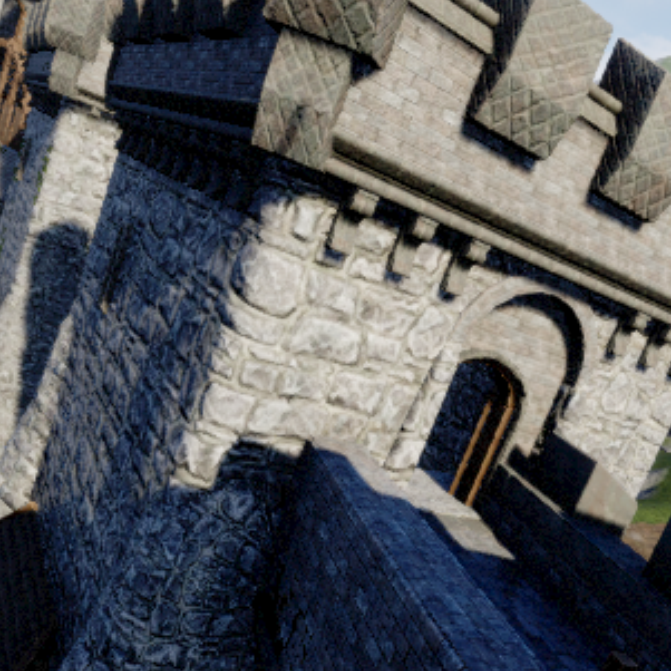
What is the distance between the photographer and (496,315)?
1168 centimetres

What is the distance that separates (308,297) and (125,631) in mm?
5176

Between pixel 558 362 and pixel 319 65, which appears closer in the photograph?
pixel 319 65

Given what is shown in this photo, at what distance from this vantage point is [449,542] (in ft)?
35.7

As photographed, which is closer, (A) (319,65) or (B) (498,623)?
(B) (498,623)

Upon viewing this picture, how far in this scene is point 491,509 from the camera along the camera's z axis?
40.4 ft

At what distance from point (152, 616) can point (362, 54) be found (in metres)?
7.58

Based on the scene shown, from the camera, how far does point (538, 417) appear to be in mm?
12695

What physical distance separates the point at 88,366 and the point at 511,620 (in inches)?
402

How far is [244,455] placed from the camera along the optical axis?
32.6 feet

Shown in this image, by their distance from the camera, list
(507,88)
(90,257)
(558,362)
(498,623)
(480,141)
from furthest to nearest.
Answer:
(90,257), (558,362), (480,141), (507,88), (498,623)

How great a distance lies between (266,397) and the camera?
9818mm

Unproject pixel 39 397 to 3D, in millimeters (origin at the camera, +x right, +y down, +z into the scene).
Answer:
(-6851, 1533, 17368)

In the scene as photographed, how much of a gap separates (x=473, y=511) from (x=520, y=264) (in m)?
4.61

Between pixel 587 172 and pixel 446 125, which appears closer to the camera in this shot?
pixel 446 125

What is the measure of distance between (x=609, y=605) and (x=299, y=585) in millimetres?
4262

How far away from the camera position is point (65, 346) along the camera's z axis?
1722cm

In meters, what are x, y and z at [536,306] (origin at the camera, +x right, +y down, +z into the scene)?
(3.45, -0.47, 11.94)

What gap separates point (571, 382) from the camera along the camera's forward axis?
12465 millimetres

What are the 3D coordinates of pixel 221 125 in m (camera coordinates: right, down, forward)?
(-1.50, -2.83, 10.24)

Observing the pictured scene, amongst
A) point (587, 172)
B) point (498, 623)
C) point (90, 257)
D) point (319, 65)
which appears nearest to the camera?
point (498, 623)

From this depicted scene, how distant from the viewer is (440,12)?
864cm

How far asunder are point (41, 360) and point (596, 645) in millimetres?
23764
